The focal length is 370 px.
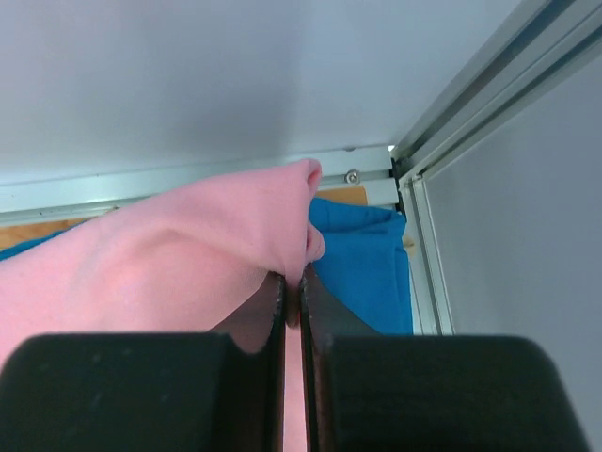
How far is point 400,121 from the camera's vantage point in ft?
0.884

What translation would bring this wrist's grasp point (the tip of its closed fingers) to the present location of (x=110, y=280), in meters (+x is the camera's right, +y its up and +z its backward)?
(-0.081, -0.004, -0.011)

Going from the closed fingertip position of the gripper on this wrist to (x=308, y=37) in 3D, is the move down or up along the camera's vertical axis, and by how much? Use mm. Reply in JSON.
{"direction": "up", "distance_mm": 105}

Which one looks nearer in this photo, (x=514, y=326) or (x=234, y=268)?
(x=234, y=268)

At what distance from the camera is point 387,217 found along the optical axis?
9.24 inches

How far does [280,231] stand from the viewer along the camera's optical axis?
136 mm

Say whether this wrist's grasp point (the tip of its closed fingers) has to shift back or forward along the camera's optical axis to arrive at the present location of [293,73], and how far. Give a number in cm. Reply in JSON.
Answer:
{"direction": "forward", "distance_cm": 4.1}

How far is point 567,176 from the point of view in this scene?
0.181 m

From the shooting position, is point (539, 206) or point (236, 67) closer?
point (236, 67)

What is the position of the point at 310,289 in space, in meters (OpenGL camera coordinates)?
(0.004, -0.020, -0.114)

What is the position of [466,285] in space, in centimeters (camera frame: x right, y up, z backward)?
(13.2, -4.8, -28.3)

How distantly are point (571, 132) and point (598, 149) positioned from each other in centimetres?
1.7

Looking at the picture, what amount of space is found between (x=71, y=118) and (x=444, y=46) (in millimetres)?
203

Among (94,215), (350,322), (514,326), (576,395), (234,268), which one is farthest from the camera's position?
(94,215)

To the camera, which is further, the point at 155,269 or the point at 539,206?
the point at 539,206

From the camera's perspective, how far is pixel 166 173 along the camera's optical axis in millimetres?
289

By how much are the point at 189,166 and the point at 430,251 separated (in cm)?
21.3

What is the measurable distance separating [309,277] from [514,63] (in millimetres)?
157

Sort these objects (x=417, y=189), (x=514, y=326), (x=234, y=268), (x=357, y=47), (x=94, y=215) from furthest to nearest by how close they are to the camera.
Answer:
(x=417, y=189), (x=94, y=215), (x=514, y=326), (x=357, y=47), (x=234, y=268)

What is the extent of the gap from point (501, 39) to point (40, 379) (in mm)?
221

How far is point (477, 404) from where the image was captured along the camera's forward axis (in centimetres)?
3.1

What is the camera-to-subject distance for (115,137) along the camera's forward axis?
22.9 centimetres

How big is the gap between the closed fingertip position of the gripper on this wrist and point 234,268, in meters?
0.025

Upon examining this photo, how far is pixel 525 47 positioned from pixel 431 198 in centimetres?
15.2

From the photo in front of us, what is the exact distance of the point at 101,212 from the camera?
0.917ft

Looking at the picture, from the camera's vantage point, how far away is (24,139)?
21.4 centimetres

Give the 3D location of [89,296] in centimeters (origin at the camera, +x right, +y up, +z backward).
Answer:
(-9.3, -3.2, -16.1)
